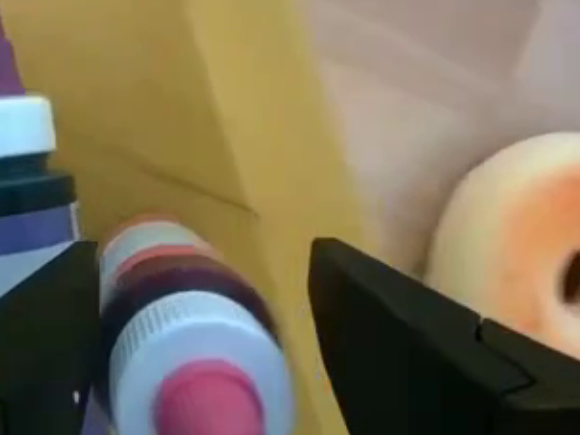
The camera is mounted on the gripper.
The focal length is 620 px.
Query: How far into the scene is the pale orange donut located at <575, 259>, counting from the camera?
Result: About 212 millimeters
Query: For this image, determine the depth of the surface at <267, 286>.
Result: About 196 millimeters
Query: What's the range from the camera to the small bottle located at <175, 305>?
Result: About 91 millimeters
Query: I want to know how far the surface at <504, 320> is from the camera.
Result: About 187 millimeters
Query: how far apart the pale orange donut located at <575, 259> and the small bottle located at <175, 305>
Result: About 158 millimeters
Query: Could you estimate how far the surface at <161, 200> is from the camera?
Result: About 183 millimeters
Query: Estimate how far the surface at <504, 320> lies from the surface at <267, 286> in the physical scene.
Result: About 66 millimeters
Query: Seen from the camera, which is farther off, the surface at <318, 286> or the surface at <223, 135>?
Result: The surface at <223, 135>
